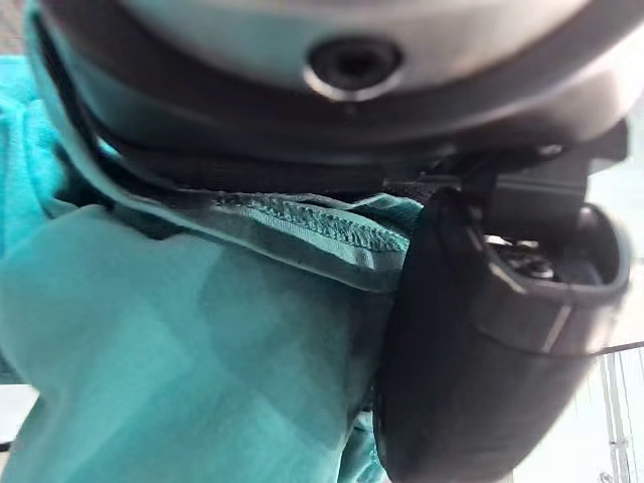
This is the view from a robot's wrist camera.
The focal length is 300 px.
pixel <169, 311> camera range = 0.075 metres
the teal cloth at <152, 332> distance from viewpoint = 0.072 metres
